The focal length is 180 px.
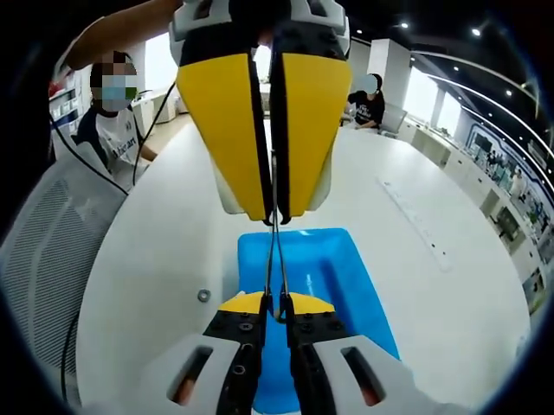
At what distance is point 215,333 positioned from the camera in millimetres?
59

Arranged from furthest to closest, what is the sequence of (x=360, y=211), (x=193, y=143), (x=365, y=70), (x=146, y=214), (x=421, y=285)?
(x=365, y=70) → (x=193, y=143) → (x=360, y=211) → (x=146, y=214) → (x=421, y=285)

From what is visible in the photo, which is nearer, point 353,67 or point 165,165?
point 165,165

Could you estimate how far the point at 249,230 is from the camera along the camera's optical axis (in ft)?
0.836

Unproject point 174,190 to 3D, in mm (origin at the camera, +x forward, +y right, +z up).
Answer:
(307, -199, 40)

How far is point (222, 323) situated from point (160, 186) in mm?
343

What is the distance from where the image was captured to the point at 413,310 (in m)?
0.168

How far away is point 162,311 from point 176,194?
0.213 metres

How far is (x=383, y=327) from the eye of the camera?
0.384ft

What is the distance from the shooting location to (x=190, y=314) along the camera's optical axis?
15.6cm

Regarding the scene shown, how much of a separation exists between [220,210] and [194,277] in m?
0.119

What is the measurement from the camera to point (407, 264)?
22.5cm

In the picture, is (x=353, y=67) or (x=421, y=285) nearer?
(x=421, y=285)

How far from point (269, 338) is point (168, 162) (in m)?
0.441

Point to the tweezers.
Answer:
(271, 255)

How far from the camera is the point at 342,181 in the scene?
38.4cm

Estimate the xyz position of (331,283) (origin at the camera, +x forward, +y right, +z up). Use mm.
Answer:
(199, 63, -85)

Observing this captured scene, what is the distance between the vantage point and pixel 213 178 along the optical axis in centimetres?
34.6
